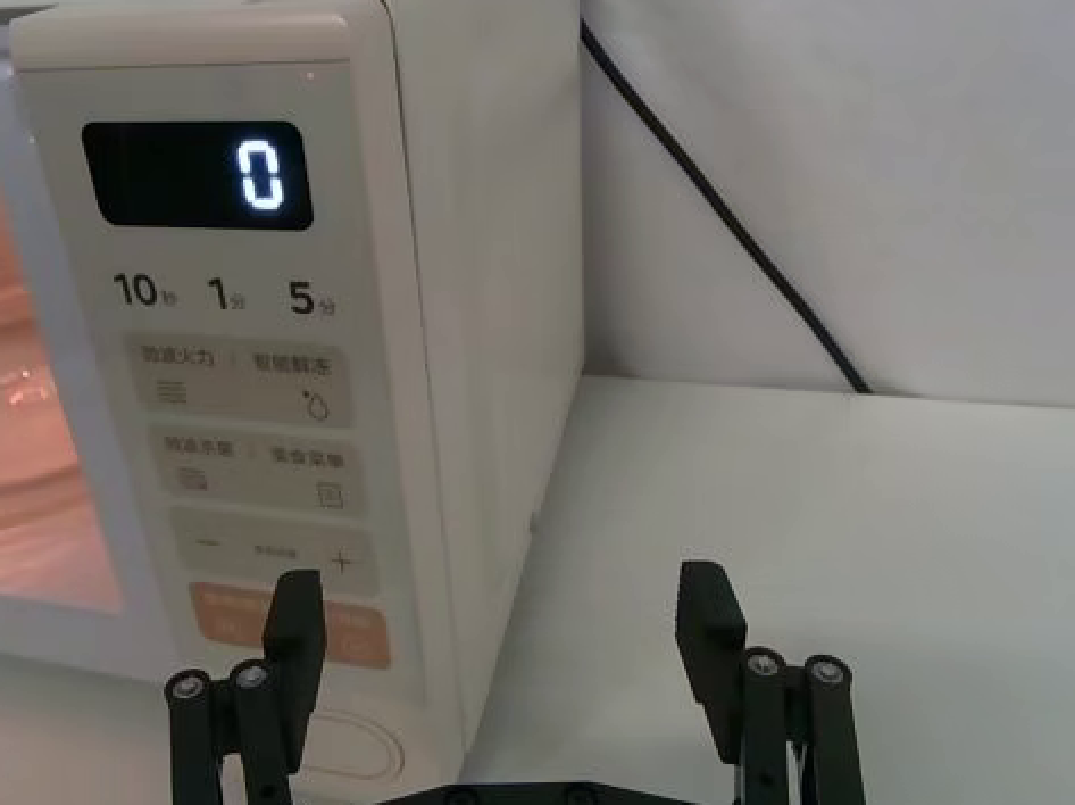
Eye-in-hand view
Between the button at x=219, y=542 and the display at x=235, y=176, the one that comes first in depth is the display.
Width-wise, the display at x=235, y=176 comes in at 2.3 cm.
